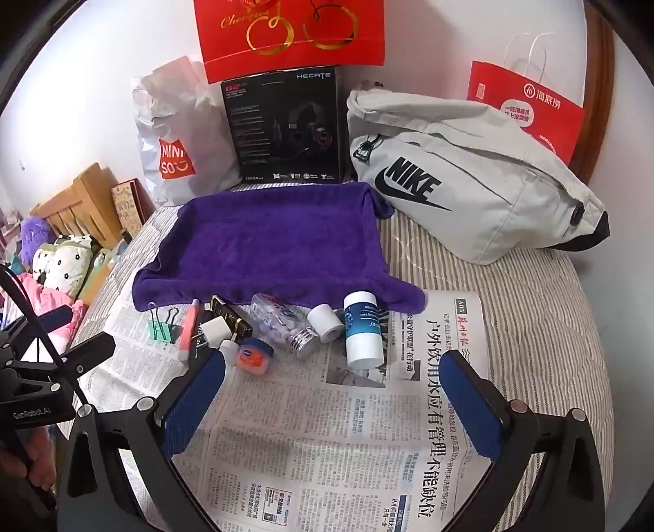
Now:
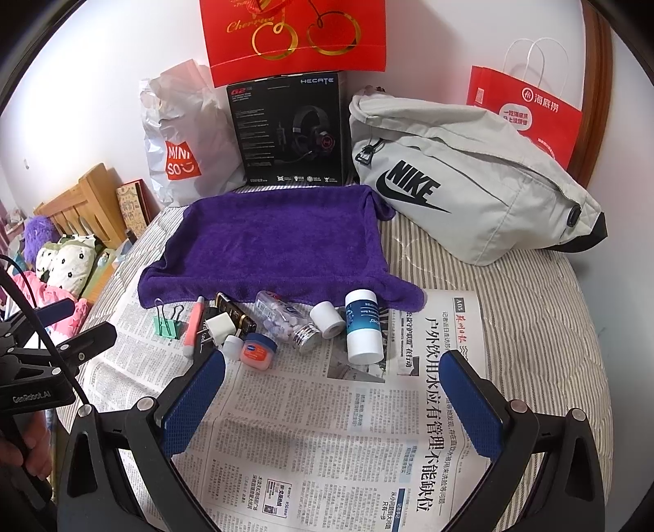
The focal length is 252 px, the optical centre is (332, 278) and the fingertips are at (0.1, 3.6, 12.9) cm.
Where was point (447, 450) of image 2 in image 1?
[449, 456]
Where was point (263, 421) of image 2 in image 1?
[261, 429]
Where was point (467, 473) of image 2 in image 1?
[469, 477]
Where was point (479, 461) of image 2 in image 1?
[480, 463]
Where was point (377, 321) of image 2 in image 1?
[377, 325]
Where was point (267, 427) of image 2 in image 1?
[265, 435]
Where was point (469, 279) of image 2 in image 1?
[470, 279]
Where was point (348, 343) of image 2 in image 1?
[347, 348]
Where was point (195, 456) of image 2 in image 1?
[193, 464]
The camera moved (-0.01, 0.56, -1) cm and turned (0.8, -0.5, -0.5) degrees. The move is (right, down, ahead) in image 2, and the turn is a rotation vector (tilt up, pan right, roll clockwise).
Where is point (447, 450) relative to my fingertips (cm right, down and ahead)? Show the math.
Same point in image 1: (449, 456)
Lens distortion: too large to triangulate
Depth ≈ 17.5 cm
Right of the camera ≈ 10.6 cm
Down from the camera ≈ 15.8 cm
From the fingertips = (right, down, depth) − fingertips = (10.6, 15.8, 17.5) − (0.1, 3.6, 12.9) = (10.5, 12.2, 4.6) cm
Would closing now pinch that exact spot? no
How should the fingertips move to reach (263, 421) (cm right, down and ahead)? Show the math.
Same point in image 1: (261, 429)
Lens distortion: too large to triangulate
Depth ≈ 20.8 cm
Right of the camera ≈ -6.6 cm
Down from the camera ≈ 13.7 cm
From the fingertips = (right, down, depth) − fingertips = (-6.6, 13.7, 20.8) − (0.1, 3.6, 12.9) = (-6.7, 10.1, 7.9) cm
Would closing now pinch that exact spot? no
